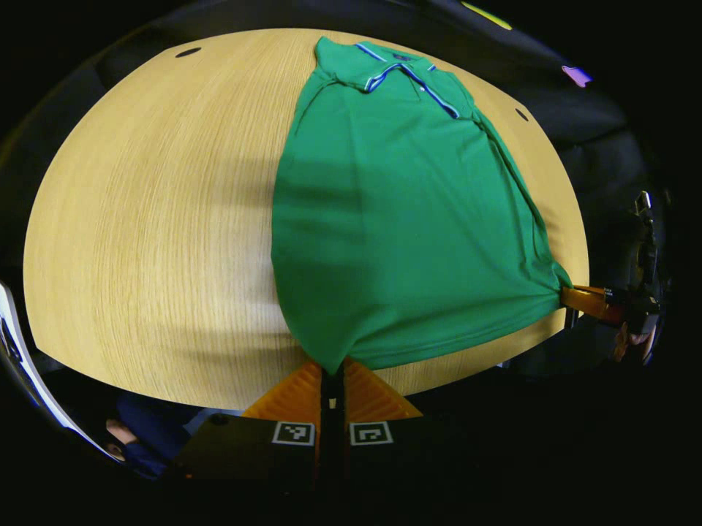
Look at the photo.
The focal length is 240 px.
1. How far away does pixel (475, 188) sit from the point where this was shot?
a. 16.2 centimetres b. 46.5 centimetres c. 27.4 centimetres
c
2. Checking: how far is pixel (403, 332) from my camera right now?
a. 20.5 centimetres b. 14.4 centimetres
a
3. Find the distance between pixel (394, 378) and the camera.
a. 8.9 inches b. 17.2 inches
a
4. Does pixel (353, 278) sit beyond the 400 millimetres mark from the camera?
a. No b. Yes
a
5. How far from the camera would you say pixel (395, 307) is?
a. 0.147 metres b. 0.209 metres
b
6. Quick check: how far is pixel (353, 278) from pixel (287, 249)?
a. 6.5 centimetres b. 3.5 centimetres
a
